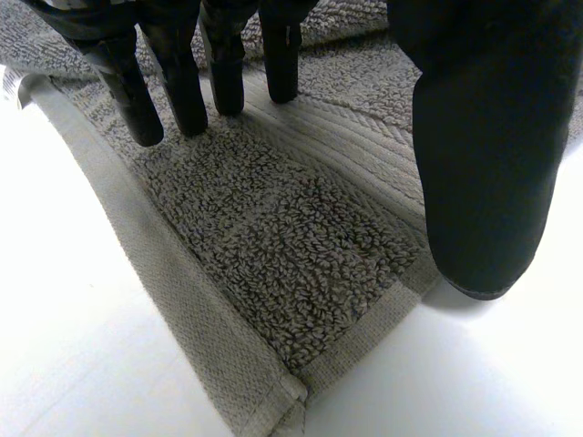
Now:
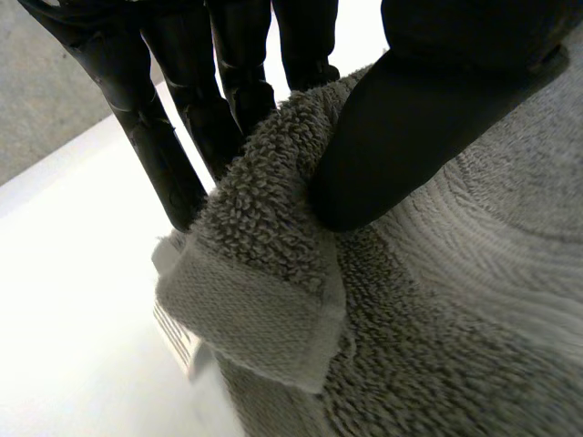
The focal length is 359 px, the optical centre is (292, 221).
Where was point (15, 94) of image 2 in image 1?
out of view
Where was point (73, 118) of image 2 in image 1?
out of view
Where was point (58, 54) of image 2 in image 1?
out of view
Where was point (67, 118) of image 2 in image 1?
out of view
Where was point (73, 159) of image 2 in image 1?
out of view
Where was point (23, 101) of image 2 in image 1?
out of view
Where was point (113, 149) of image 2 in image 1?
out of view
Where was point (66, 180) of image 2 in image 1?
out of view
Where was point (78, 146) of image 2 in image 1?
out of view
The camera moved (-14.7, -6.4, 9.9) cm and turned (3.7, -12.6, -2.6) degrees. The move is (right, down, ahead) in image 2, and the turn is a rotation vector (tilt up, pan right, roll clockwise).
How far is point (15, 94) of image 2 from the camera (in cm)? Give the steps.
Match in image 1: out of view, so can't triangulate
Depth ≈ 51.3 cm
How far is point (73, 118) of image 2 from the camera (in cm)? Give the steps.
Match in image 1: out of view, so can't triangulate
Depth ≈ 56.3 cm
